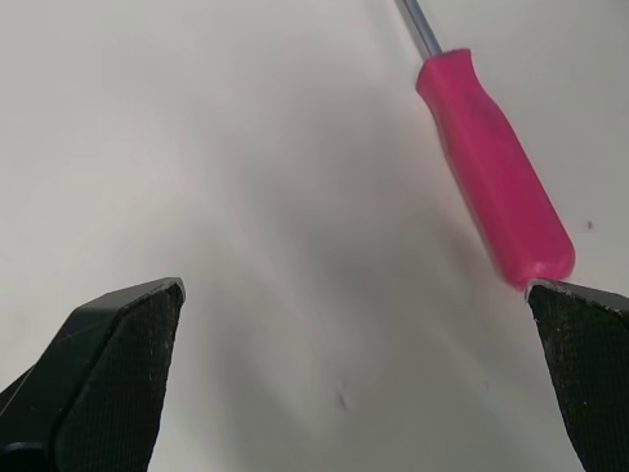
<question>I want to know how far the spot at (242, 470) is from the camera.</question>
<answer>0.133 metres.</answer>
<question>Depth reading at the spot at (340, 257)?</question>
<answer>0.162 metres.</answer>
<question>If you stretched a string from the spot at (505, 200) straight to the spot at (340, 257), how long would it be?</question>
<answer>0.054 metres.</answer>
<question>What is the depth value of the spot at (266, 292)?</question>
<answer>0.156 metres.</answer>
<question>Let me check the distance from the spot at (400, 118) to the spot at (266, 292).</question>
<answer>0.077 metres.</answer>
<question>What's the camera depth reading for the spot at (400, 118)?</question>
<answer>0.180 metres.</answer>
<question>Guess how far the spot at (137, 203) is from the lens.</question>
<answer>0.165 metres.</answer>
